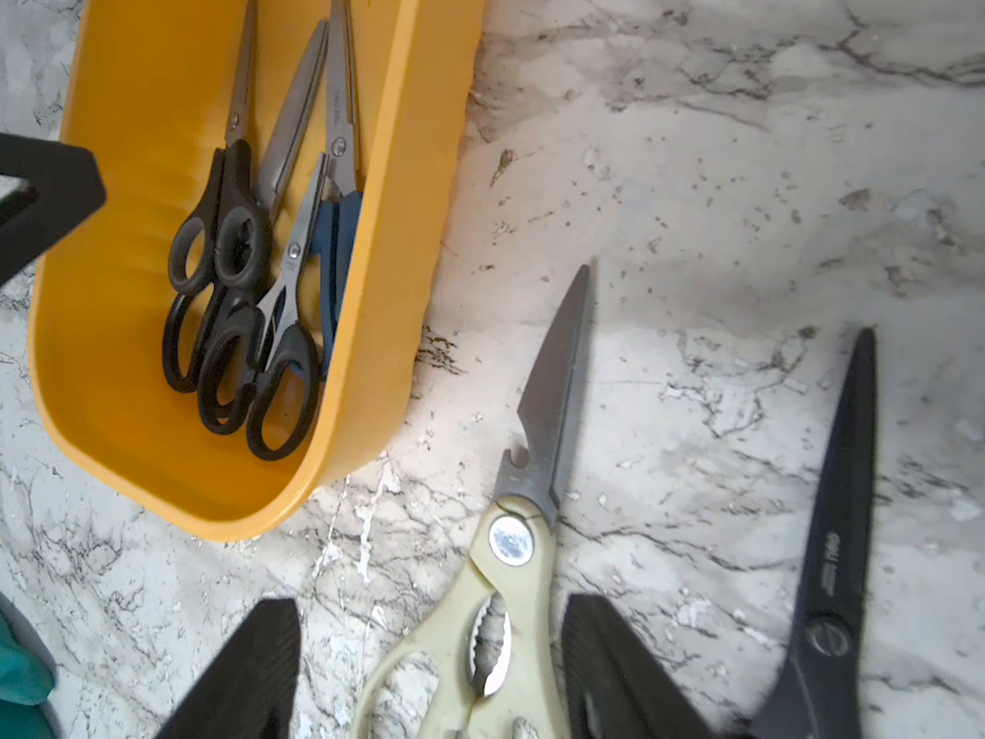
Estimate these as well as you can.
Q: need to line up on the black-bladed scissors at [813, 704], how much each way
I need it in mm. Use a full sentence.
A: For a straight-on approach to the black-bladed scissors at [813, 704], shift the end effector 104 mm to the right and 60 mm down.
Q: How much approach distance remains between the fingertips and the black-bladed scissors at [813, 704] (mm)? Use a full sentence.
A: For the fingertips to be even with the black-bladed scissors at [813, 704], the arm must advance 25 mm.
